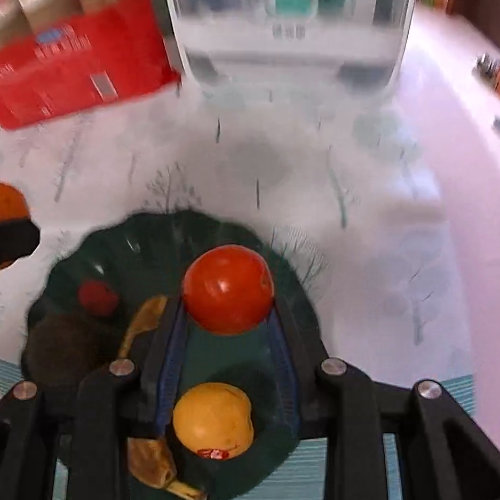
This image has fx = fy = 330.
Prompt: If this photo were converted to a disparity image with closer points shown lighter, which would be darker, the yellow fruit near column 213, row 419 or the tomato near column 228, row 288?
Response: the yellow fruit

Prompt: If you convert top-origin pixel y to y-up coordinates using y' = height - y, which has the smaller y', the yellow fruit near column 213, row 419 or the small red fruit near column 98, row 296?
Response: the yellow fruit

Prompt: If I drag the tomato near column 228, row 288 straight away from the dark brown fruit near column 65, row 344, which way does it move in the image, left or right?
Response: right

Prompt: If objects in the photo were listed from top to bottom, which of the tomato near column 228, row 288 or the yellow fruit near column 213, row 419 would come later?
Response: the yellow fruit

